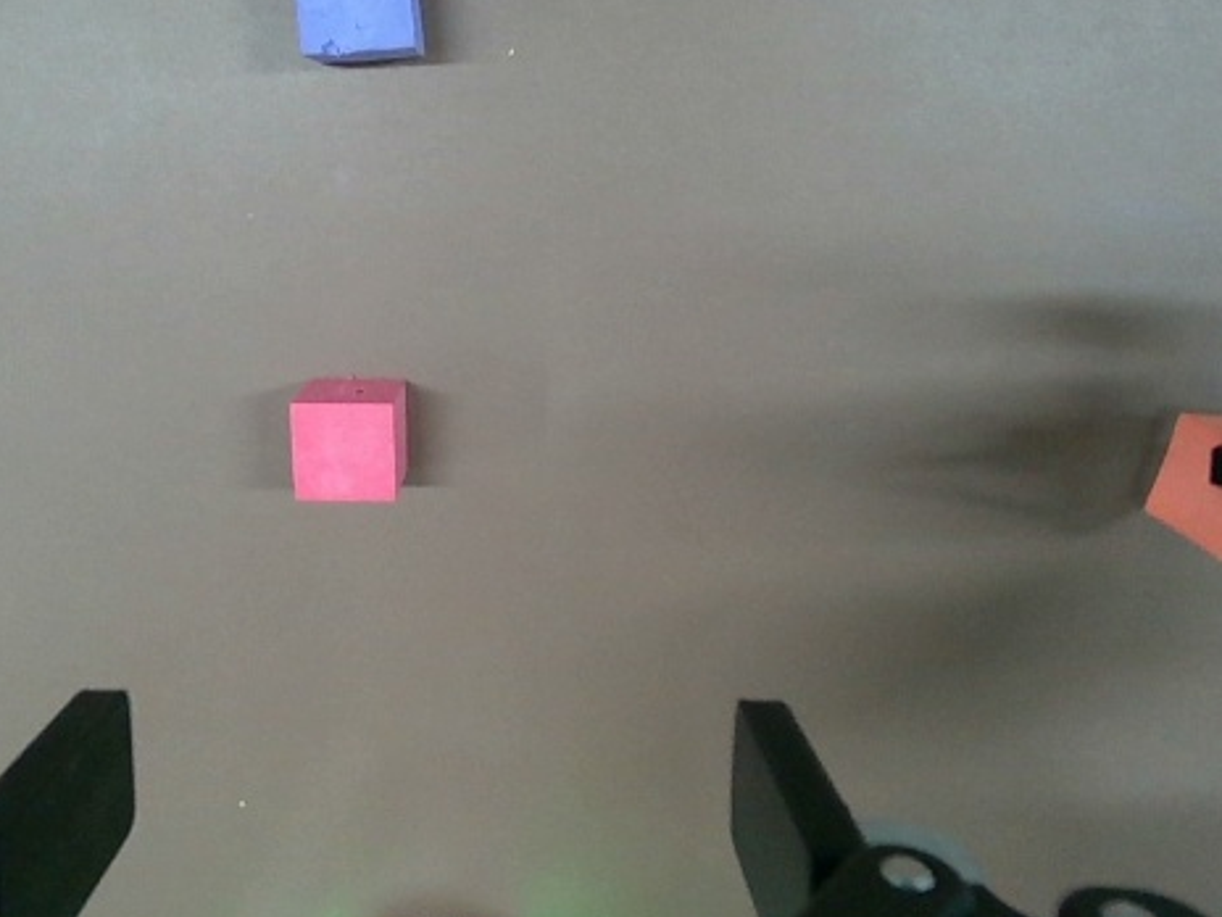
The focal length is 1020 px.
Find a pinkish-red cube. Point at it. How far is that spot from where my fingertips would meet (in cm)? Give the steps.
Where the fingertips would meet: at (434, 758), depth ≈ 16.4 cm
Pinkish-red cube: at (346, 420), depth ≈ 58.2 cm
Forward = object depth - fingertip depth = 58.2 - 16.4 = 41.8 cm
Right of the fingertips ≈ -7.6 cm
Down from the fingertips ≈ -3.5 cm
Distance = sqrt(forward^2 + right^2 + down^2) = sqrt(41.8^2 + (-7.6)^2 + (-3.5)^2) = 42.6 cm
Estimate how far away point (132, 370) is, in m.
0.637
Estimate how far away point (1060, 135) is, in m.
0.598
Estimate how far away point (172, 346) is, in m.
0.633
